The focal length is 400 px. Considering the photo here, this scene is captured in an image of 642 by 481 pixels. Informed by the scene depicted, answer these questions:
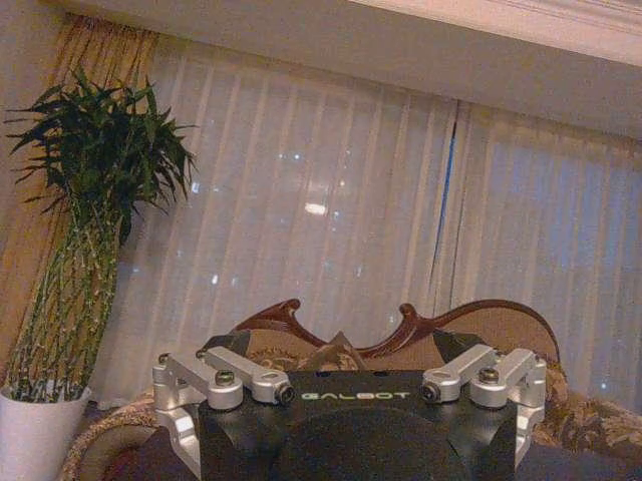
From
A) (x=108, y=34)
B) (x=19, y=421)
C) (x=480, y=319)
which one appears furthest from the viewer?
(x=108, y=34)

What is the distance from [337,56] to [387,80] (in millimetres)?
380

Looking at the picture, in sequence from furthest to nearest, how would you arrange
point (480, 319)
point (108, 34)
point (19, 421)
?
point (108, 34) > point (480, 319) > point (19, 421)

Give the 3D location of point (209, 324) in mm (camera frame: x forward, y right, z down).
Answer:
(2506, -718, 499)

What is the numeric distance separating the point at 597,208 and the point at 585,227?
17.2cm

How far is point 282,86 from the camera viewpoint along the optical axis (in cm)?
265.2

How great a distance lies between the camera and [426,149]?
2691mm

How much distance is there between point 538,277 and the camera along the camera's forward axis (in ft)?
8.837

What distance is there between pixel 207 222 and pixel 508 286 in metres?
2.050

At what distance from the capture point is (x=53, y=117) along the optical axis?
1.632 metres

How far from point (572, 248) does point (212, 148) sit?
8.362 ft

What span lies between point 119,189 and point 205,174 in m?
0.842

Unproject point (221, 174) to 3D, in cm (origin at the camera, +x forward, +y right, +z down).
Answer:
(257.7, -65.9, -46.2)

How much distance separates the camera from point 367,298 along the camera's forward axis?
102.00 inches

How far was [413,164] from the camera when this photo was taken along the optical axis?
2.671m

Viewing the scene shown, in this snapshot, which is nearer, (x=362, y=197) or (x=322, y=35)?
(x=322, y=35)

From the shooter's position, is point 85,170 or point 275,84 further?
point 275,84

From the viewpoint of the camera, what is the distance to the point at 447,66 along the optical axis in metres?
2.178

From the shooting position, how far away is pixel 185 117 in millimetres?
2580

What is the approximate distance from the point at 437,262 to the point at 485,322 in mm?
743

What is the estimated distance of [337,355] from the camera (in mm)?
1637

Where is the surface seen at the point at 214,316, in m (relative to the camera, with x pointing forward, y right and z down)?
(2.512, -0.687, 0.449)
